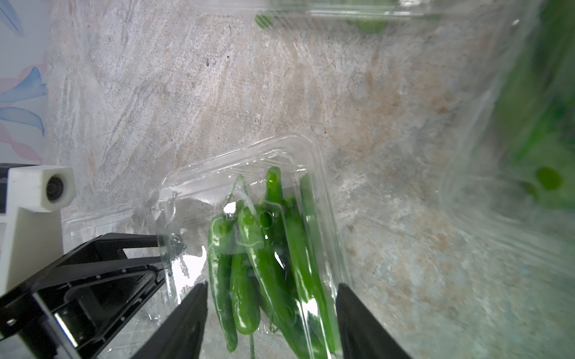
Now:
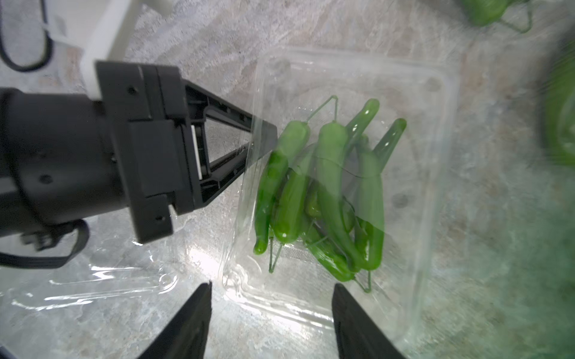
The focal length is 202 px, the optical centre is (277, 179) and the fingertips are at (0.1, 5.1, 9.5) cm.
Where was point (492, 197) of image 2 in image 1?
[443, 252]
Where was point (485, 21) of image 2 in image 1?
[374, 27]
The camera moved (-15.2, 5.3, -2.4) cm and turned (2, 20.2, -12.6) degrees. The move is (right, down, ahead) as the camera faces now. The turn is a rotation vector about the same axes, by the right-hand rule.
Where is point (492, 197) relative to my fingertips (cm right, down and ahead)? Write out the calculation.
In image 1: (443, 252)
Lens distortion: small
Without the rotation = (443, 252) rotated by (-2, -20.2, 12.6) degrees = (333, 269)
Parallax in x = 333 - 492 = -159 px
Pixels from centre = 333 - 277 = 56 px
Depth = (focal length * move right - pixels from centre * move ahead) / parallax = (202 * (-15.2) - 56 * (-2.4)) / (-159) = (-3070.4 - (-134.4)) / (-159) = -2936 / (-159) = 18.5 cm
Right of the camera ~ 19.8 cm
Down from the camera ~ 1.5 cm
From the fingertips = (right, down, depth) - fingertips = (19.8, 1.5, 18.5) - (0.1, 5.1, 9.5) = (19.7, -3.6, 9.0) cm
If I closed now, would that point be between the fingertips? no
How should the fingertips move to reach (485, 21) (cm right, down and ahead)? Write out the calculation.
In image 1: (374, 27)
Lens distortion: small
Without the rotation = (374, 27) rotated by (-2, -20.2, 12.6) degrees = (321, 68)
Parallax in x = 321 - 485 = -164 px
Pixels from centre = 321 - 277 = 44 px
Depth = (focal length * move right - pixels from centre * move ahead) / parallax = (202 * (-15.2) - 44 * (-2.4)) / (-164) = (-3070.4 - (-105.6)) / (-164) = -2964.8 / (-164) = 18.1 cm
Right of the camera ~ 18.7 cm
Down from the camera ~ -13.3 cm
From the fingertips = (right, down, depth) - fingertips = (18.7, -13.3, 18.1) - (0.1, 5.1, 9.5) = (18.6, -18.4, 8.6) cm
If I closed now, would that point be between the fingertips? no
